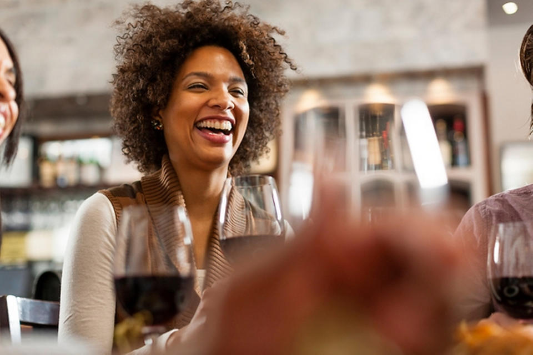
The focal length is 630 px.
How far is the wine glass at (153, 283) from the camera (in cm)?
57.6
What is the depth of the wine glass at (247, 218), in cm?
77.4
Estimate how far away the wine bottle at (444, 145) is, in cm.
366.4
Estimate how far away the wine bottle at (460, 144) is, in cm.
363.1
